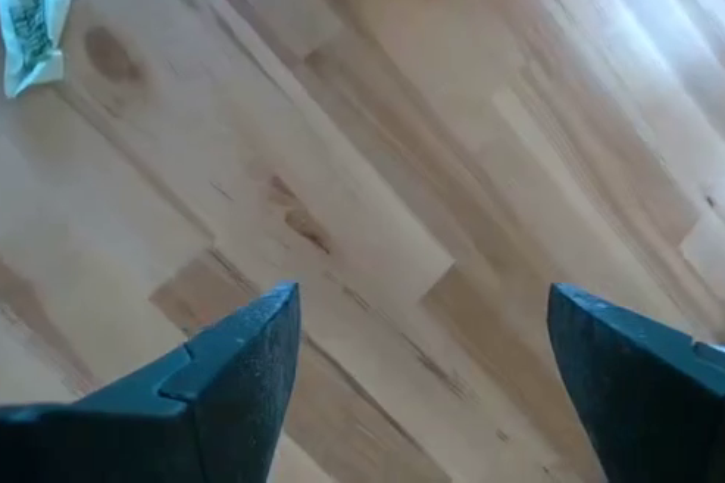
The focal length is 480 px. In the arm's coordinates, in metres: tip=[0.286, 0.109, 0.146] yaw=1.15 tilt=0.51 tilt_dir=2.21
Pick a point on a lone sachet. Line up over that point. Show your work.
Lone sachet: pixel (31, 25)
Going straight down, the gripper lands at: (329, 277)
Gap right in the image: about -0.145 m
Gap up in the image: about 0.119 m
Image right, in the arm's axes = (cos(yaw), sin(yaw)) = (cos(1.15), sin(1.15)) = (0.408, 0.913)
Image up, in the arm's axes = (-sin(yaw), cos(yaw)) = (-0.913, 0.408)
Move = gap right * image right + gap up * image up = -0.145 * (0.408, 0.913) + 0.119 * (-0.913, 0.408) = (-0.168, -0.084) m
Goal = tip + move = (0.286, 0.109) + (-0.168, -0.084) = (0.118, 0.025) m
Distance to move = sqrt((-0.168)^2 + (-0.084)^2) = 0.188 m
Lined up before moving (within 0.02 m)? 0.188 >= 0.02, so no
